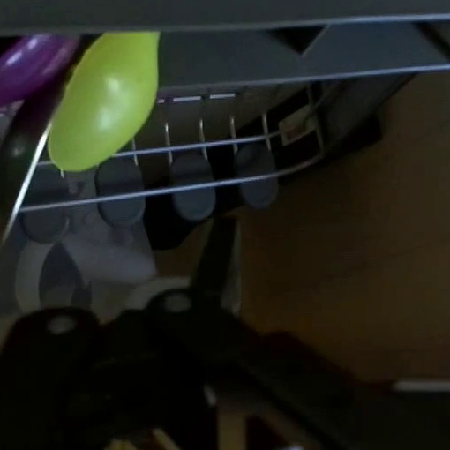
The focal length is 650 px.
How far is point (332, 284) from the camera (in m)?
0.870
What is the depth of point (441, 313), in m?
0.672
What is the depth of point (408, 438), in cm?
7.4
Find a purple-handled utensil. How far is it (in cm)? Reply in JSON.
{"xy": [31, 63], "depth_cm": 18.7}
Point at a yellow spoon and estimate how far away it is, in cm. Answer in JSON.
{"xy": [113, 83], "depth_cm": 20.5}
